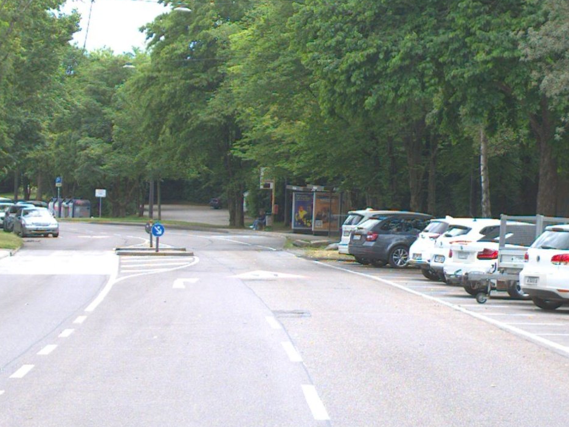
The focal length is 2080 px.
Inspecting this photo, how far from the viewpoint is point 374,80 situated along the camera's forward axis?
2143 inches

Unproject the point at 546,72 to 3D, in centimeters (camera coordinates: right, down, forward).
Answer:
(659, -351, 5232)

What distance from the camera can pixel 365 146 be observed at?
76.9 meters

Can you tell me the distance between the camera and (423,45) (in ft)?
176

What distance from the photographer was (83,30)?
76.8 m

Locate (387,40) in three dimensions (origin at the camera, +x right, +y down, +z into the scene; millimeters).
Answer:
(2684, -4483, 54387)

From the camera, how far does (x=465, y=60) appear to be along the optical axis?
5334 cm

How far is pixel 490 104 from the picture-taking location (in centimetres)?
5339

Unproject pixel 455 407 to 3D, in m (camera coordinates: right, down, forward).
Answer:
(1.38, 1.56, 16.80)

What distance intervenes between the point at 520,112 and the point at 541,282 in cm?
2907

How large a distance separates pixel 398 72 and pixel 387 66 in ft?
10.9

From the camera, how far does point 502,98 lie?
2098 inches

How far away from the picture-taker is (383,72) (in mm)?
54266

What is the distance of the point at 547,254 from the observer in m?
34.6

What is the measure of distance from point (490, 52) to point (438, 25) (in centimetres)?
209
